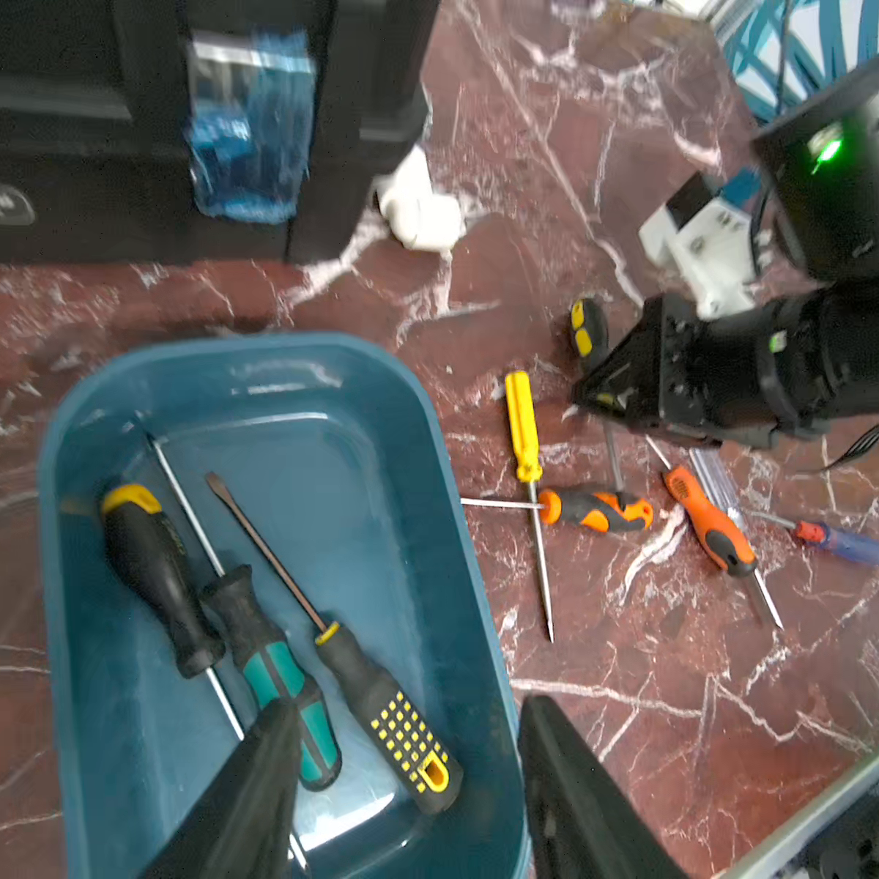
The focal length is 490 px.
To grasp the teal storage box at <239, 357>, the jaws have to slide left.
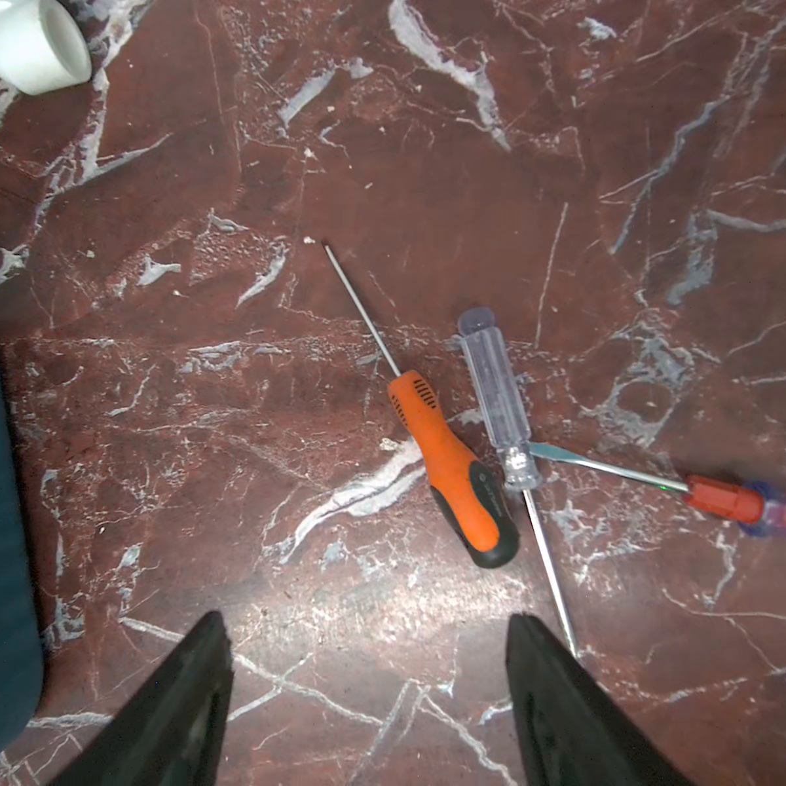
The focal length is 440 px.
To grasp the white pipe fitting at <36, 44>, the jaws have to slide left.
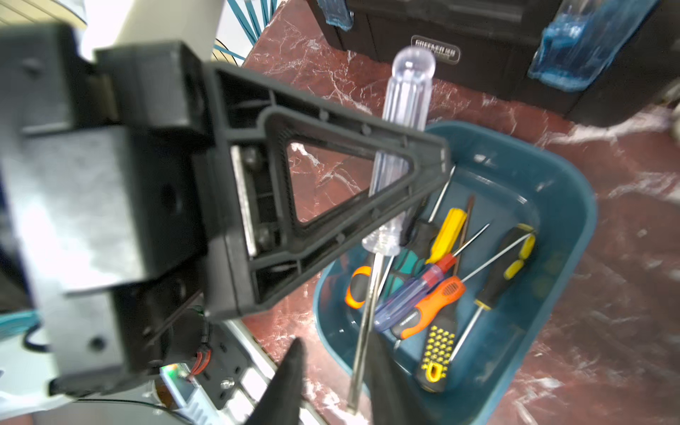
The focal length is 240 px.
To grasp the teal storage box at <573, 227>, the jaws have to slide right.
